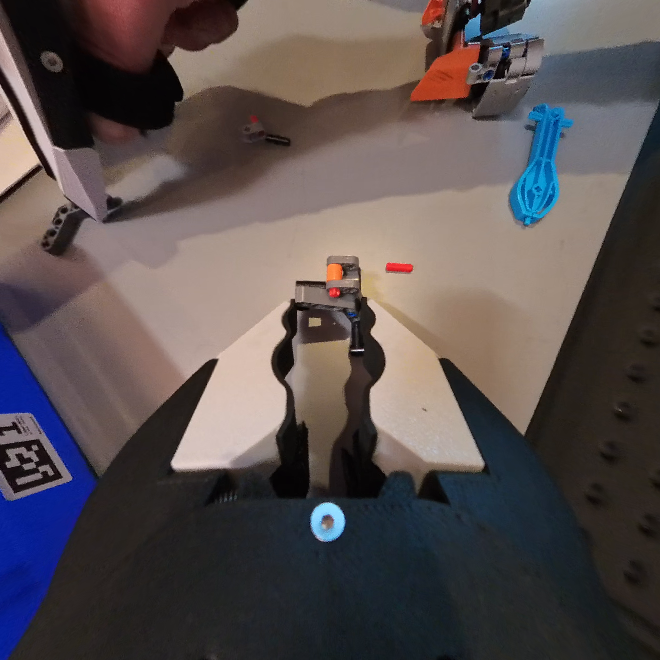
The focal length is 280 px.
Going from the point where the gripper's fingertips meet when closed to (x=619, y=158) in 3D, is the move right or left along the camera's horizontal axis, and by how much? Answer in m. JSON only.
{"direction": "right", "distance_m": 0.202}

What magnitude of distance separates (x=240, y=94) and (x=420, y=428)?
25.3cm

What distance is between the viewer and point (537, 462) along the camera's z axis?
2.46 inches

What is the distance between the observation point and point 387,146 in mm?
194

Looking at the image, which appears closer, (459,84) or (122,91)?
(122,91)

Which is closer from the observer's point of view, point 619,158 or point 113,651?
point 113,651

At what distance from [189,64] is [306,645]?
1.025ft

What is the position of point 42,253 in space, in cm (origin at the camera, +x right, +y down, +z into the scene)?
(-18.0, -4.8, 17.3)

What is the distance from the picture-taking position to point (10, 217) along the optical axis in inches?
6.99

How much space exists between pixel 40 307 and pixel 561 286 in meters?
0.317

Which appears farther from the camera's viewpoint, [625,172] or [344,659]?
[625,172]

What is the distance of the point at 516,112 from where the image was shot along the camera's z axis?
0.201 metres

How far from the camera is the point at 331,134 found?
0.196 meters

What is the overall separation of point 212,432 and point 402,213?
0.171m

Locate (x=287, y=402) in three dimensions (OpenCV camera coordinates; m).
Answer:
(-0.012, 0.020, 0.077)

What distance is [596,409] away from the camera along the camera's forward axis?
0.140 m

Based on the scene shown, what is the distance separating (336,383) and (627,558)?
0.497 feet

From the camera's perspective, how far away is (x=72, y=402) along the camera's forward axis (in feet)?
0.504

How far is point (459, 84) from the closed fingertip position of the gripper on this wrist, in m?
0.174

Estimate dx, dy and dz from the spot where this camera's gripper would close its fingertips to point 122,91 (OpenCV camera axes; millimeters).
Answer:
(-90, -87, -32)

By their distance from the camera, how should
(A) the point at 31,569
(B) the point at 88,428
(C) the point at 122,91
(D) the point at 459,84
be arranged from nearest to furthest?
(A) the point at 31,569 < (C) the point at 122,91 < (B) the point at 88,428 < (D) the point at 459,84

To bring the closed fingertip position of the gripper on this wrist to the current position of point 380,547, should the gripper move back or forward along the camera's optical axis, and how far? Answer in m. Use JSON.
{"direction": "back", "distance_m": 0.106}

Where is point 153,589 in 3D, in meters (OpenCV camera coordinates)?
(-0.027, 0.039, 0.042)

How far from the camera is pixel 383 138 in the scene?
195mm

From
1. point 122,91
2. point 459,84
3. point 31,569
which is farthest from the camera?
point 459,84

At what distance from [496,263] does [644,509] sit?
5.49 inches

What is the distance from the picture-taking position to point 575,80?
0.208 meters
